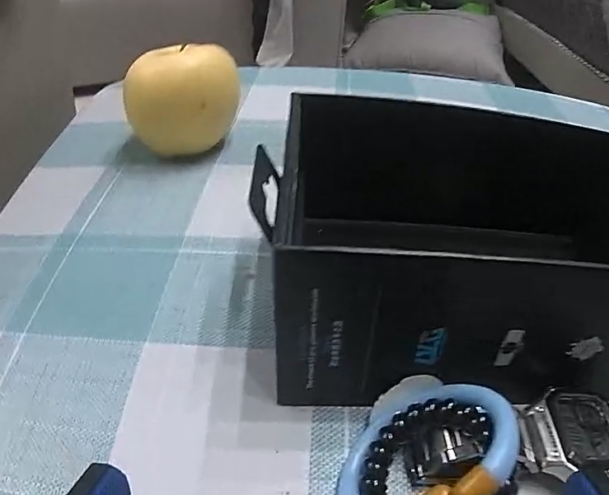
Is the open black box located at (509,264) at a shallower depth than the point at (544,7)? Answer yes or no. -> yes
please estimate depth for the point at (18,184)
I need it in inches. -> 14.3 inches
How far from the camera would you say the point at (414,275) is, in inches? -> 5.5 inches
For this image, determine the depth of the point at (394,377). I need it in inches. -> 6.6 inches
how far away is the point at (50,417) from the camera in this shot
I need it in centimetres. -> 16.9 centimetres
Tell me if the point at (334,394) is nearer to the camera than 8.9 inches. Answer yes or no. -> yes
